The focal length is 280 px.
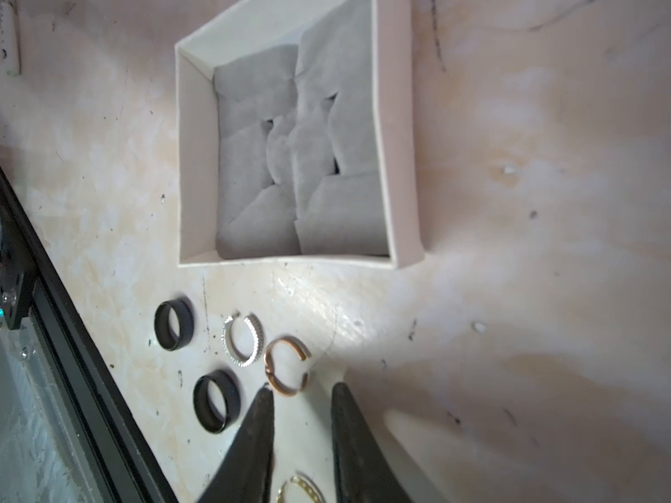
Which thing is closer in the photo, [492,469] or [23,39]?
[492,469]

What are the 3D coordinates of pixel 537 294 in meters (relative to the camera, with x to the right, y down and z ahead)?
(0.050, 0.010, 0.078)

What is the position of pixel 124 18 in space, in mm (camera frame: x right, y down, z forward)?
(-140, -144, 165)

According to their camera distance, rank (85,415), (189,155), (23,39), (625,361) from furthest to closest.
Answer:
(23,39) > (85,415) > (189,155) > (625,361)

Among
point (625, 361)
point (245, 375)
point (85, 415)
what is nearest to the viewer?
point (625, 361)

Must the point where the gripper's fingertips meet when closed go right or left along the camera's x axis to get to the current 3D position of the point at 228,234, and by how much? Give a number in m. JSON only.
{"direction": "left", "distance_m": 0.028}

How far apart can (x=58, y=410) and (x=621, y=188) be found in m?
0.336

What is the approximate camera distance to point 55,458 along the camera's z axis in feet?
0.663

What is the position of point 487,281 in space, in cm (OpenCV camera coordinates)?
(4.0, 0.7, 8.3)

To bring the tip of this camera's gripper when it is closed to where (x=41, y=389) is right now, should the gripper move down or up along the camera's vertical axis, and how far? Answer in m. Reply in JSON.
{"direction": "down", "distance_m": 0.063}

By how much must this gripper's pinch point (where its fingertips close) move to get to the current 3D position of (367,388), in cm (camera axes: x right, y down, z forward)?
(2.1, -0.5, 0.1)

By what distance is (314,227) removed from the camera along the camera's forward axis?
86 millimetres

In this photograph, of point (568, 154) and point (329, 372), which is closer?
point (568, 154)

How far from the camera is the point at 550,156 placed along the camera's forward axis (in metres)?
0.076

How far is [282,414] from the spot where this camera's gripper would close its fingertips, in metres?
0.024

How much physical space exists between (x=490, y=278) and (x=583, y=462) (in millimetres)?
43

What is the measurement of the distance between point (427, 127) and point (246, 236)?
0.220ft

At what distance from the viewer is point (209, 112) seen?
10.1 centimetres

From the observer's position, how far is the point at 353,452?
76 millimetres

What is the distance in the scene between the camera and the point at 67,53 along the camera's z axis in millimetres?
206

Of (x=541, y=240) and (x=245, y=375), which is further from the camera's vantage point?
(x=245, y=375)

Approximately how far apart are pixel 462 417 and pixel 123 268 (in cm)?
19.2

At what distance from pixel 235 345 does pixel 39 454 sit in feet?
0.855

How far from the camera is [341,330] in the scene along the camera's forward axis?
101 millimetres

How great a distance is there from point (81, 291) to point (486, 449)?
0.849ft

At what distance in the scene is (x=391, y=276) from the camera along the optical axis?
0.307 feet

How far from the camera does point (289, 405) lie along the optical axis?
111 millimetres
